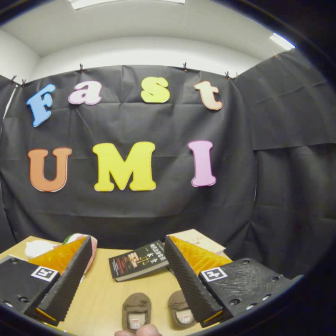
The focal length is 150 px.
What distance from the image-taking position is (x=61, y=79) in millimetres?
740

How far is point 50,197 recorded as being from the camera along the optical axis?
685 millimetres

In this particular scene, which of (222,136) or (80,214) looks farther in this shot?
(222,136)

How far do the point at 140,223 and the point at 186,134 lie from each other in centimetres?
66.0

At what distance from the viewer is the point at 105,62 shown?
823 mm

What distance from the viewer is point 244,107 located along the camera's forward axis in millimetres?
972

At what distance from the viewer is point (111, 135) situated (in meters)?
0.796

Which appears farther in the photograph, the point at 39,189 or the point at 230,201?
the point at 230,201

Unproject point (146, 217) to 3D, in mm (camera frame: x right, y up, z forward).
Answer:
(-112, -318, 800)

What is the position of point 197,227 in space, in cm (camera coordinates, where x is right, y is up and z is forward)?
(20.2, -42.0, 87.4)

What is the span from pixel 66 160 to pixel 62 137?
0.173 m

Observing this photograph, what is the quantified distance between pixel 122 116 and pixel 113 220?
0.700 meters

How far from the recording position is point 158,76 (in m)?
0.896

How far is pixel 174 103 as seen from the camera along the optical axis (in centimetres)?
90.1

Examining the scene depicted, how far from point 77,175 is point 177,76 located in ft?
3.471

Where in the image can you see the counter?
(106, 294)

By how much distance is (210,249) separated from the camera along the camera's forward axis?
0.503m
